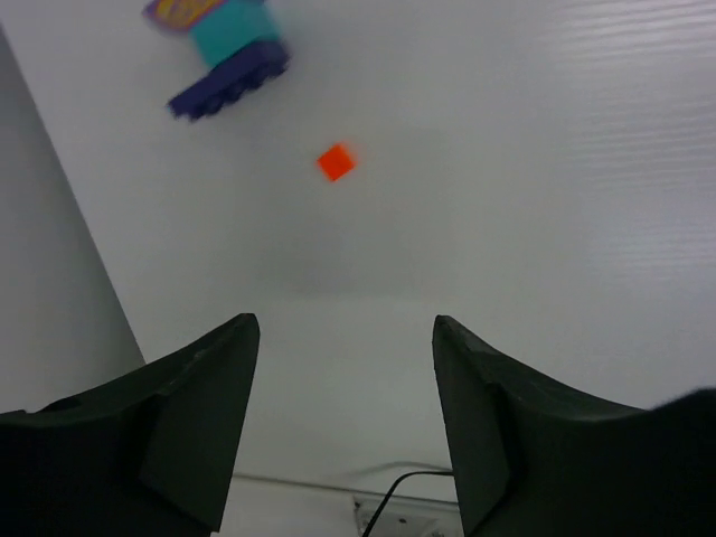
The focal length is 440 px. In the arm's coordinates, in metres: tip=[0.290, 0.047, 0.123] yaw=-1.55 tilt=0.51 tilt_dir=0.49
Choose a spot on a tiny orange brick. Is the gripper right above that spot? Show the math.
Tiny orange brick: pixel (335, 162)
Where the gripper would land: (403, 216)
Offset right in the image ≈ -0.038 m
Offset up in the image ≈ 0.031 m
Image right, in the arm's axes = (cos(yaw), sin(yaw)) = (cos(-1.55), sin(-1.55)) = (0.021, -1.000)
Image up, in the arm's axes = (-sin(yaw), cos(yaw)) = (1.000, 0.021)
Move = offset right × image right + offset up × image up = -0.038 × (0.021, -1.000) + 0.031 × (1.000, 0.021) = (0.030, 0.039) m
New position = tip + move = (0.290, 0.047) + (0.030, 0.039) = (0.320, 0.086) m
Distance to move = √(0.030² + 0.039²) = 0.049 m
Lined up (within 0.02 m)? 0.049 ≥ 0.02, so no
